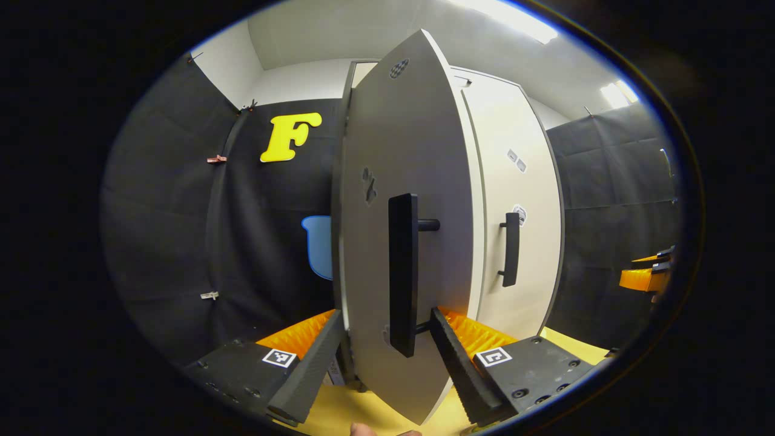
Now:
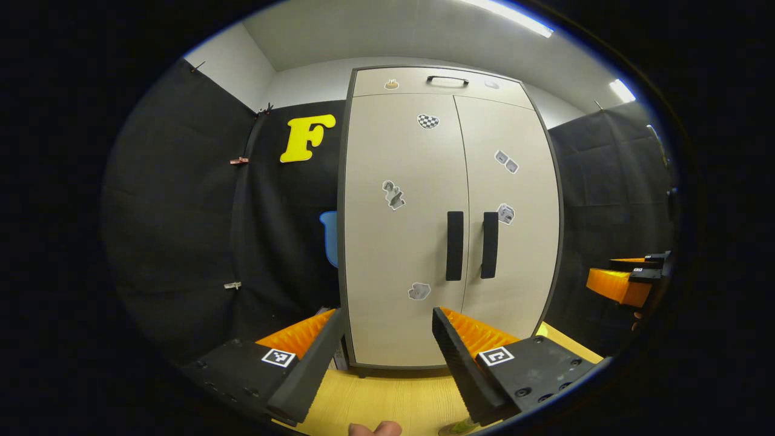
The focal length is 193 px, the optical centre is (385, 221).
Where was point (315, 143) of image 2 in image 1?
[298, 142]
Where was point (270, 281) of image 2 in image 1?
[249, 292]
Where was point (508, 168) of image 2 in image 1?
[519, 167]
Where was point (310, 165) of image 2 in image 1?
[293, 165]
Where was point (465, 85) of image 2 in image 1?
[469, 85]
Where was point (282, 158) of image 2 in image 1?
[263, 158]
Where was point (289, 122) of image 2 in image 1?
[273, 120]
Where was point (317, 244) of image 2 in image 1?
[299, 252]
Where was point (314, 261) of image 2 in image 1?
[296, 270]
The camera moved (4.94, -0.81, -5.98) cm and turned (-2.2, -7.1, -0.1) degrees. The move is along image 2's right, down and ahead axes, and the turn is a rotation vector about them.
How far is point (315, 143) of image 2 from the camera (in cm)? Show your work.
In image 1: (298, 142)
Lens distortion: too large to triangulate
Depth ≈ 88.6 cm
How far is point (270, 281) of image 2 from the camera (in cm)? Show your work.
In image 1: (249, 292)
Lens distortion: too large to triangulate
Depth ≈ 83.7 cm
